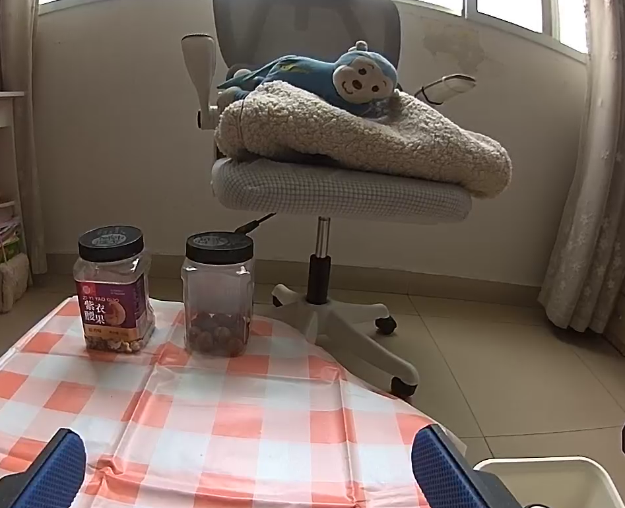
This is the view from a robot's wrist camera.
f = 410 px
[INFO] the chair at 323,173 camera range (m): 0.64
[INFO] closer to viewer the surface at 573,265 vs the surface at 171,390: surface at 171,390
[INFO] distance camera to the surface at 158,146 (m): 1.30
